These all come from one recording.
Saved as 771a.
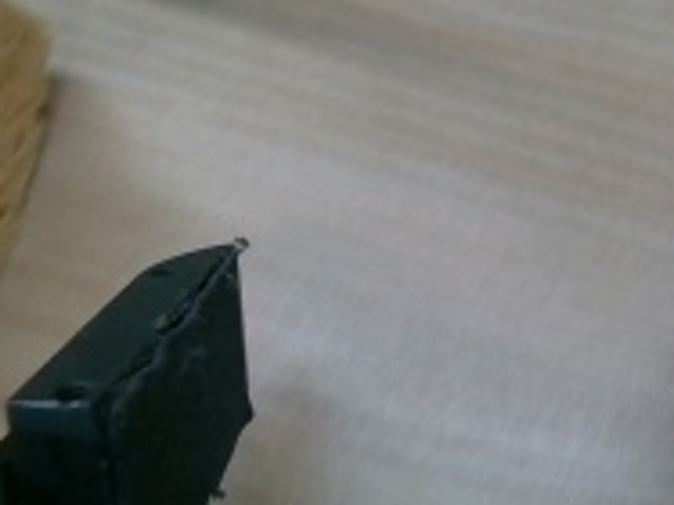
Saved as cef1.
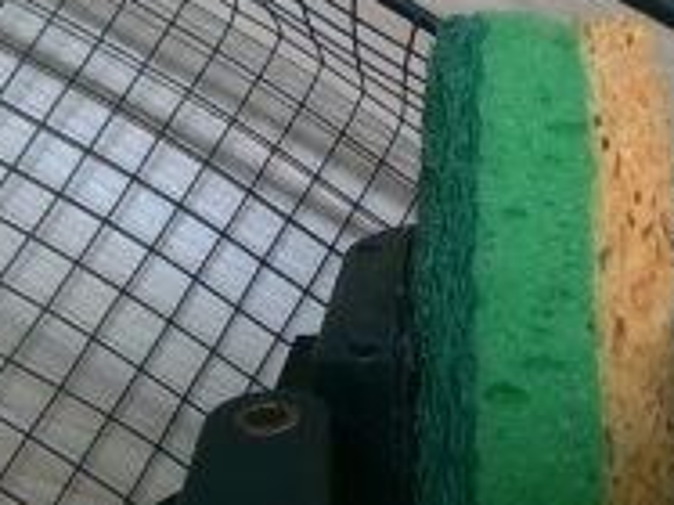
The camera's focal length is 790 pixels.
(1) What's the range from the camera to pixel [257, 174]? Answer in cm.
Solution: ~20.6 cm
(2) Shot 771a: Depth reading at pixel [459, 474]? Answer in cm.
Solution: ~11.0 cm
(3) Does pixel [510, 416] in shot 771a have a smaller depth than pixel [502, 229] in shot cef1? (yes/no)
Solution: no
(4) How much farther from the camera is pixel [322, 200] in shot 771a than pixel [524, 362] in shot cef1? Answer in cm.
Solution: 6.0 cm
